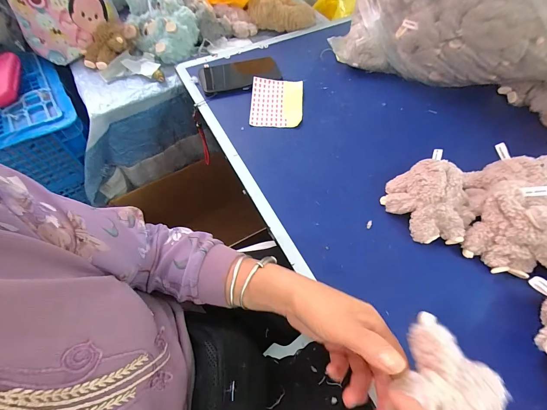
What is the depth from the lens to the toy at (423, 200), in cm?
39.7
